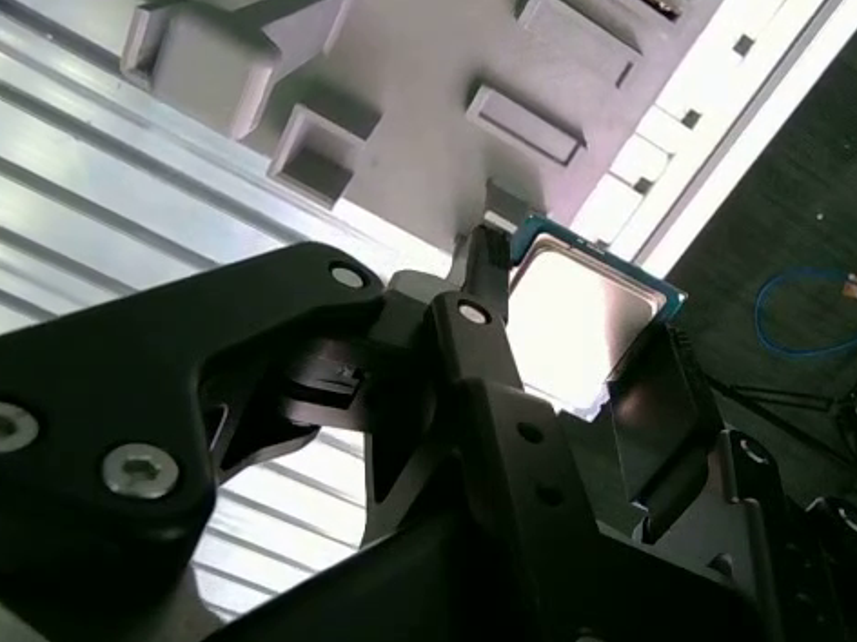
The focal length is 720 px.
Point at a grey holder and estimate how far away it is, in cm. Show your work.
Pixel: (207, 60)
Endpoints: (234, 11), (249, 134)
Span in the image = √((249 - 234)² + (134 - 11)²) = 124 px
True span ≈ 3.4 cm
Depth = focal length × true span / span in the image = 720 × 3.4 / 124 = 19.7 cm
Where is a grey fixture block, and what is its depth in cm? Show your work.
Pixel: (554, 20)
Endpoints: (525, 4), (628, 72)
Span in the image = √((628 - 525)² + (72 - 4)²) = 123 px
True span ≈ 5.5 cm
Depth = focal length × true span / span in the image = 720 × 5.5 / 123 = 32.2 cm
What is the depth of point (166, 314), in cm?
8.4
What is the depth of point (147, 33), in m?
0.295
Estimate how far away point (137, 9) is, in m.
0.287
